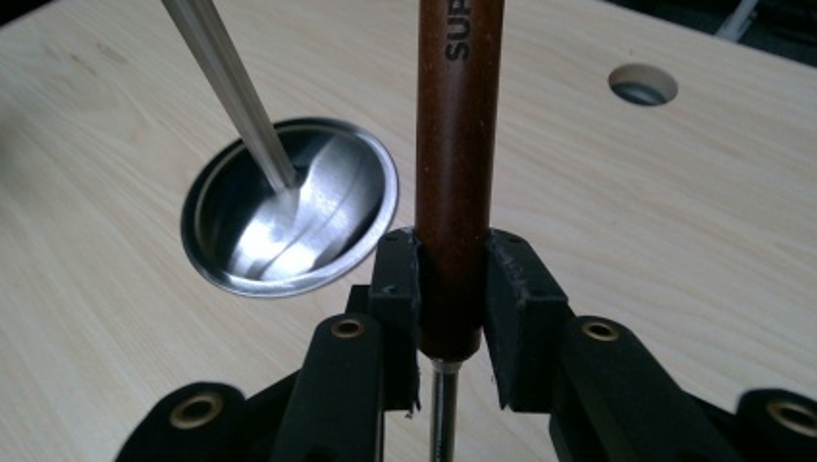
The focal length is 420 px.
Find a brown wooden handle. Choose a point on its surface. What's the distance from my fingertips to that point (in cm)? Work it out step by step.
Where the fingertips would meet: pixel (440, 255), depth ≈ 11.2 cm
Brown wooden handle: pixel (461, 24), depth ≈ 8.0 cm
Ahead = object depth − fingertip depth = 8.0 − 11.2 = -3.2 cm
Right of the fingertips ≈ 0.1 cm
Down from the fingertips ≈ -4.6 cm
Distance = √(ahead² + right² + down²) = √((-3.2)² + 0.1² + (-4.6)²) = 5.6 cm
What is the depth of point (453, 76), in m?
0.08
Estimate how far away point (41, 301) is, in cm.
26.0
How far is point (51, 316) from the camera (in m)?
0.25
